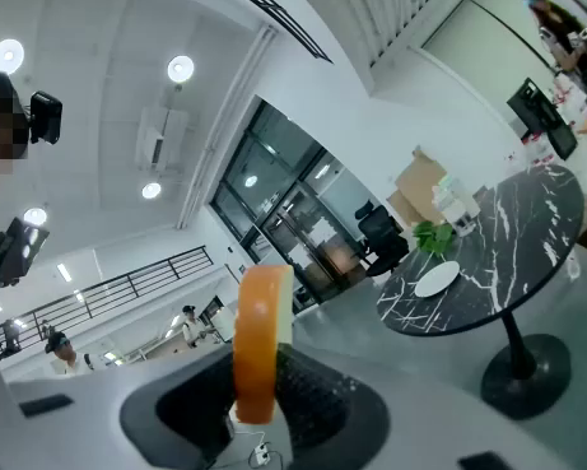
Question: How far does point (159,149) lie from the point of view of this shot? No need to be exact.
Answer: Approximately 3.3 m.

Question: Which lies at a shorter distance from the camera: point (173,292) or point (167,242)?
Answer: Point (173,292).

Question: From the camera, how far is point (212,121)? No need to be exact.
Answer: Approximately 4.3 m.

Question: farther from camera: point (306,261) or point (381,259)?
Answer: Point (306,261).

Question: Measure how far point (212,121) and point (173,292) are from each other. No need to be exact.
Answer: Approximately 4.7 m.

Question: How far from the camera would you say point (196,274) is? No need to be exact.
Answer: Approximately 5.0 m.

